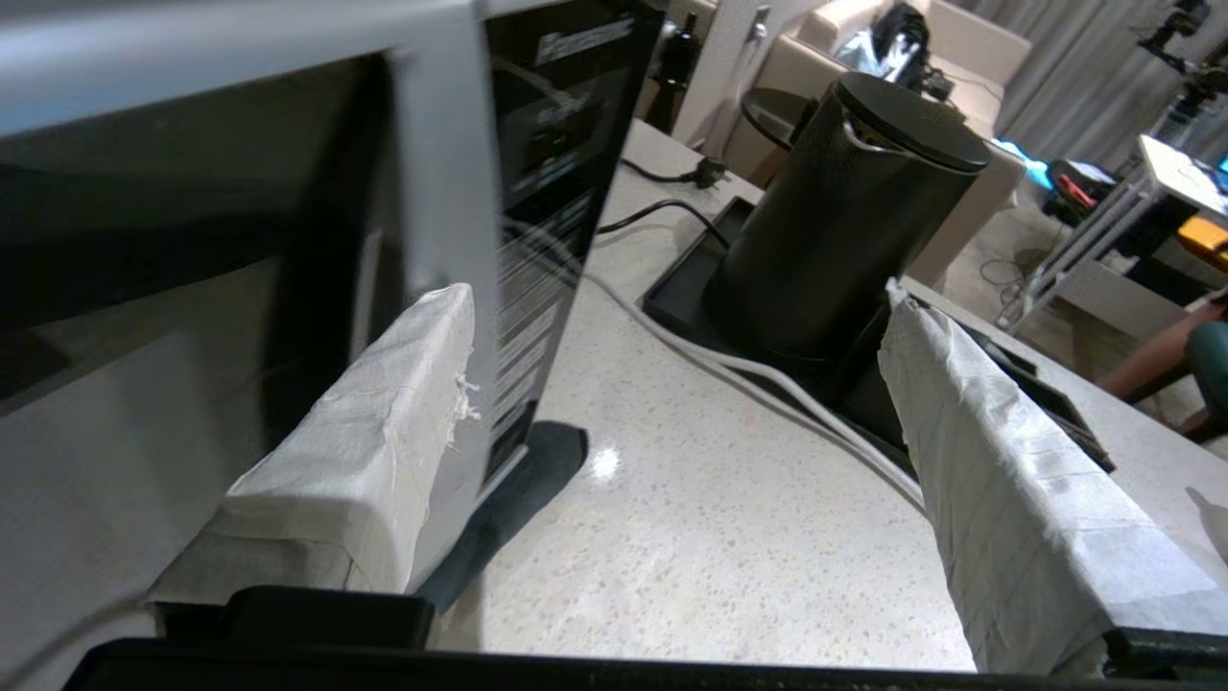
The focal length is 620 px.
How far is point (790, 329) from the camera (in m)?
0.492
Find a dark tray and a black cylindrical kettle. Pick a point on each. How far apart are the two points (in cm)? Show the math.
Dark tray: at (692, 289), depth ≈ 53.7 cm
Black cylindrical kettle: at (845, 212), depth ≈ 42.4 cm
Difference across the image ≈ 10.2 cm
Depth difference = 53.7 − 42.4 = 11.3 cm
Straight-line distance = √(difference across the image² + depth difference²) = √(10.2² + 11.3²) = 15.2 cm
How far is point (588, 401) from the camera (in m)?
0.414
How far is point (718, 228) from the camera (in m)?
0.616
